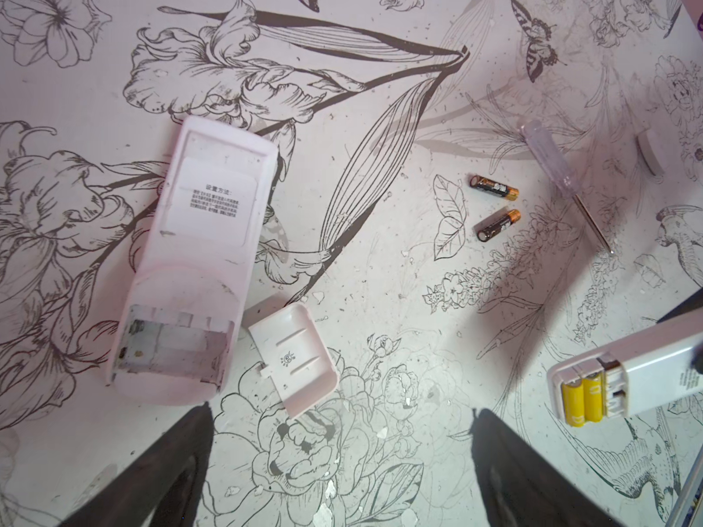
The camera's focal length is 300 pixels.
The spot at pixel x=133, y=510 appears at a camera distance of 6 cm.
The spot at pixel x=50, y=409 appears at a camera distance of 14 cm.
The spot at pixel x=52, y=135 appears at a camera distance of 15 cm.
